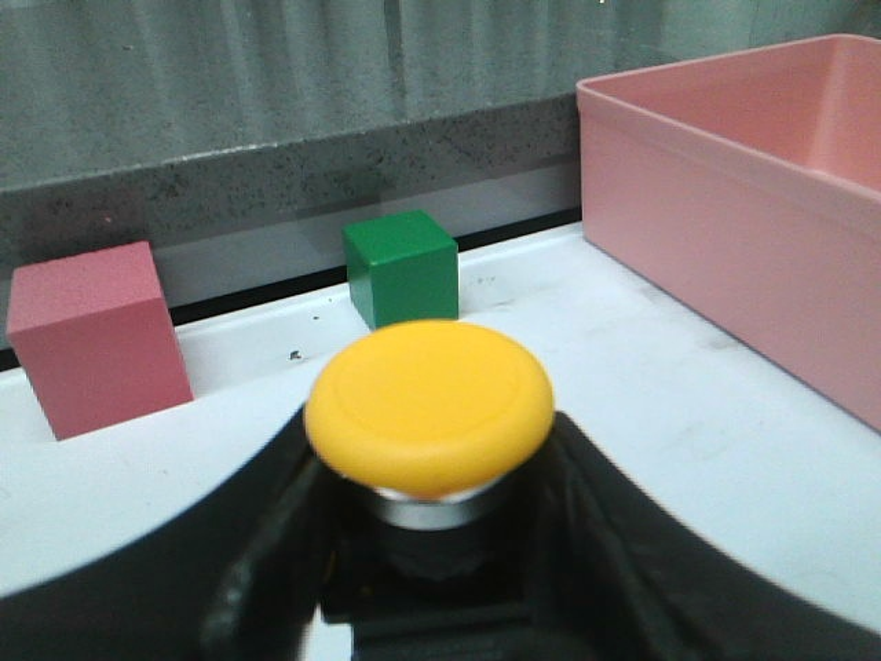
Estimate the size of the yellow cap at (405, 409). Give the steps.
Real size ~ 3.7 cm
Edge pixels: (304, 409), (552, 409)
Size in pixels = 552 - 304 = 248 px
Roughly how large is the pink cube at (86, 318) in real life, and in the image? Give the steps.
Real size ~ 8.2 cm
Edge pixels: (68, 257), (117, 422)
Size in pixels = sqrt((117 - 68)**2 + (422 - 257)**2) = 172 px
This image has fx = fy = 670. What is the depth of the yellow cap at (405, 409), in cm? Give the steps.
Depth = focal length * real size / size in pixels = 670 * 3.7 / 248 = 10.0 cm
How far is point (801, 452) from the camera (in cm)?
28.1
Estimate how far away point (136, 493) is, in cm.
27.5
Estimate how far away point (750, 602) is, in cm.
6.7
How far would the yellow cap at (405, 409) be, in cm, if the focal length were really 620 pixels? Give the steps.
Depth = focal length * real size / size in pixels = 620 * 3.7 / 248 = 9.2 cm
